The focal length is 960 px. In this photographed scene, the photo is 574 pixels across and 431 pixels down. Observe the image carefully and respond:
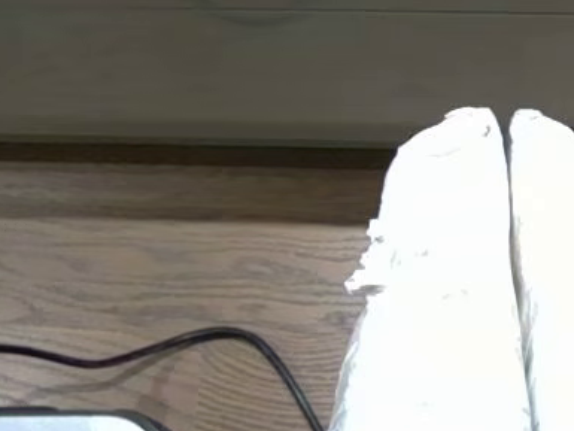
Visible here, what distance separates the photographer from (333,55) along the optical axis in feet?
2.272

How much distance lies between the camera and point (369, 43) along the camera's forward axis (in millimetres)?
670

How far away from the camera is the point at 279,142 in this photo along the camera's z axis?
2.938ft

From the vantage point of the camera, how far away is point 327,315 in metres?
0.927

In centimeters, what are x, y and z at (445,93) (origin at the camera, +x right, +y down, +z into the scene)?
(12.5, -9.6, 74.4)

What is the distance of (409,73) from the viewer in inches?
27.99

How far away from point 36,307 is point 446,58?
506mm

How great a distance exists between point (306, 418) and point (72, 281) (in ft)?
0.886

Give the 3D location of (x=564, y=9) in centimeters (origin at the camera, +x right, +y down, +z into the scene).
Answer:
(17.6, -13.0, 59.0)

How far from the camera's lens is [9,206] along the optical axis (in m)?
1.015

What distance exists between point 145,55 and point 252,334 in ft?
1.065

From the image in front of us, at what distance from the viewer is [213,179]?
98.4cm

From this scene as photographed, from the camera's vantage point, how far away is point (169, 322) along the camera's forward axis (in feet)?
3.127

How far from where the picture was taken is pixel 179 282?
37.90 inches

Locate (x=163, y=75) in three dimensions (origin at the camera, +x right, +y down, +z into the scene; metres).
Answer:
(-0.092, -0.107, 0.755)

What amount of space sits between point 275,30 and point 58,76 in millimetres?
201
